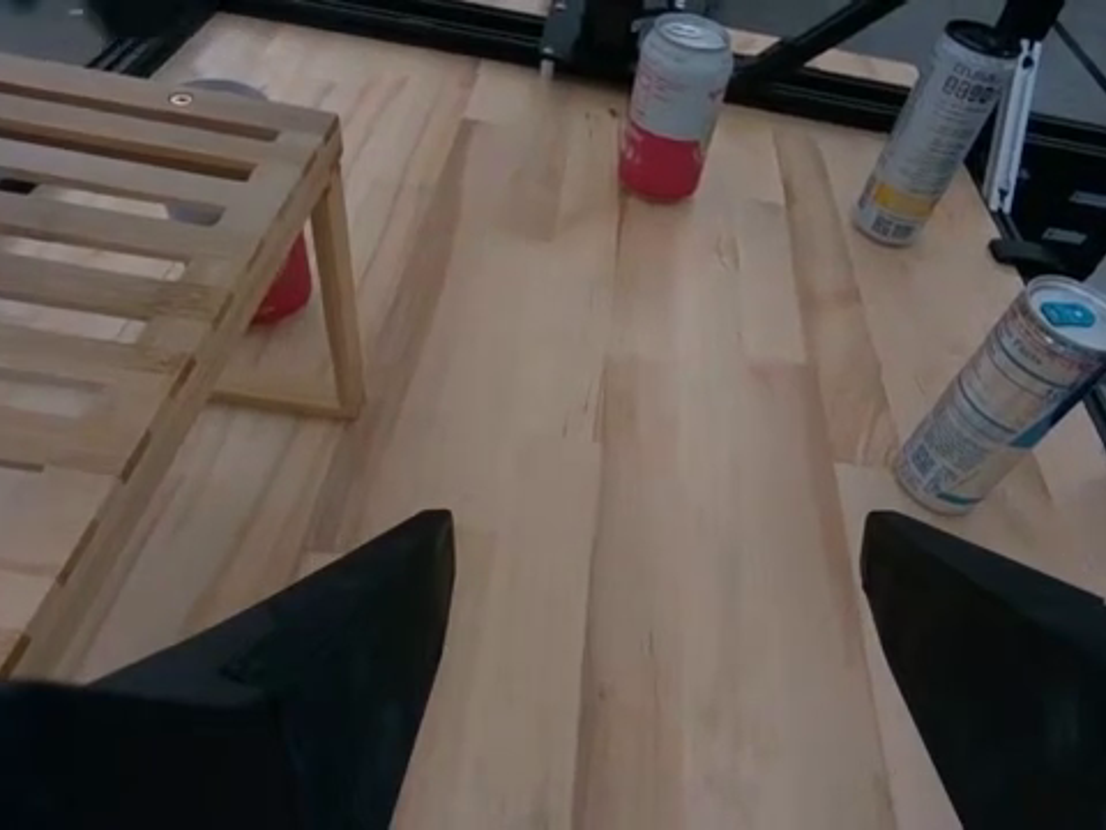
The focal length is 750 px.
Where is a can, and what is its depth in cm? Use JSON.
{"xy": [1063, 335], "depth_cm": 33.5}
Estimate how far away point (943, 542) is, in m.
0.094
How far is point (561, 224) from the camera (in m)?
0.557
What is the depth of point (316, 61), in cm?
65.7
